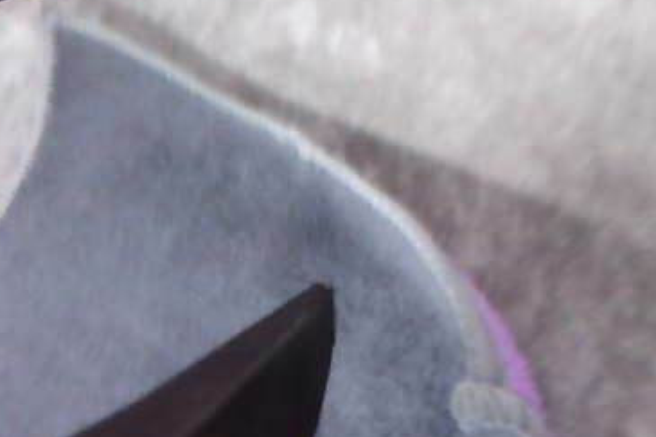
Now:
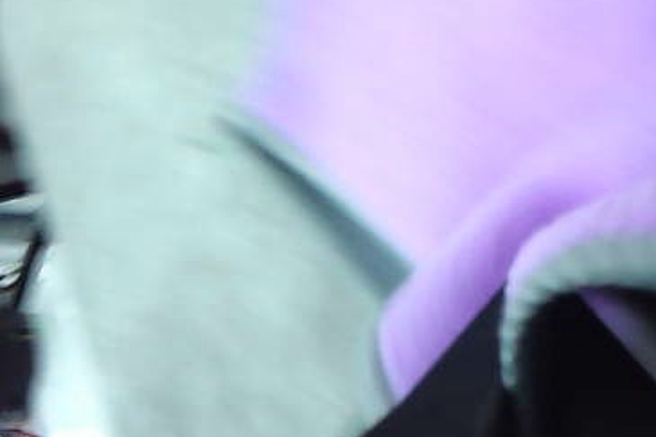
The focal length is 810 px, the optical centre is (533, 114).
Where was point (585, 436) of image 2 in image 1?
on the gripper
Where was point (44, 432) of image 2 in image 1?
out of view
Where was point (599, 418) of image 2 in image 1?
on the gripper
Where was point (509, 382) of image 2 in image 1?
on the gripper
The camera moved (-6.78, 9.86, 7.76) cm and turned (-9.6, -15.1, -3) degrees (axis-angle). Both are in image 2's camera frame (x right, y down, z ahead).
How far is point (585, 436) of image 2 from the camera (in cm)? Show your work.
In image 1: it moves with the camera, so can't triangulate
Estimated depth ≈ 8.1 cm
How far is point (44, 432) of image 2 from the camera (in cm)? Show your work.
In image 1: out of view, so can't triangulate
Estimated depth ≈ 43.1 cm
